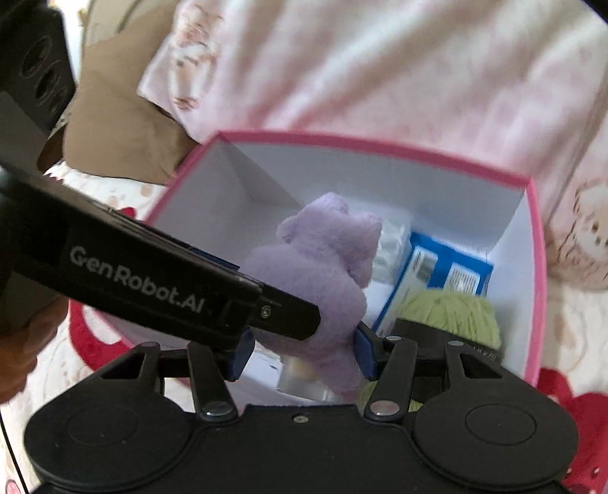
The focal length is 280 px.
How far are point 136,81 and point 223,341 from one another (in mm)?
474

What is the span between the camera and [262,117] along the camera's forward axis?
28.7cm

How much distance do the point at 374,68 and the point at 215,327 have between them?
0.832 ft

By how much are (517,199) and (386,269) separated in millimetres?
127

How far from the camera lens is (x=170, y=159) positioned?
0.35 metres

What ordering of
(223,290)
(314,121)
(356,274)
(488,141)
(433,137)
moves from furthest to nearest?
(314,121), (433,137), (488,141), (356,274), (223,290)

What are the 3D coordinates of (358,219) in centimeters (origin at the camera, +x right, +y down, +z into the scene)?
(2.9, -2.2, 13.8)

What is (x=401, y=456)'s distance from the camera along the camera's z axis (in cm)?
4.0

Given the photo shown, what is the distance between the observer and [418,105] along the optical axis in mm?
213

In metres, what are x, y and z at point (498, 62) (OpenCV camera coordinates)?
(0.165, -0.168, 0.145)

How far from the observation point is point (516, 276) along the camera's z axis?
15.4 cm

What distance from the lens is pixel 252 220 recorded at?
1.005 ft

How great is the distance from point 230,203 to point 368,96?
0.606 ft

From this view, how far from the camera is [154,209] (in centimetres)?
21.2

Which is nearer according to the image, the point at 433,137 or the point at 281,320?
the point at 281,320

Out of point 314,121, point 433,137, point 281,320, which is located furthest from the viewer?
point 314,121

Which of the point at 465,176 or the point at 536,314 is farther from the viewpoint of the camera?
the point at 465,176

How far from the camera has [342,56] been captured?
8.28 inches

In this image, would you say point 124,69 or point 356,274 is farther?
point 124,69

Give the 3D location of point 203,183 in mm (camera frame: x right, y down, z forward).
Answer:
(-94, -78, 258)

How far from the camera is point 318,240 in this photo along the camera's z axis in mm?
137

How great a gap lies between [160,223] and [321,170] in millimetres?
155

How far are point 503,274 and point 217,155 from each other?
283mm
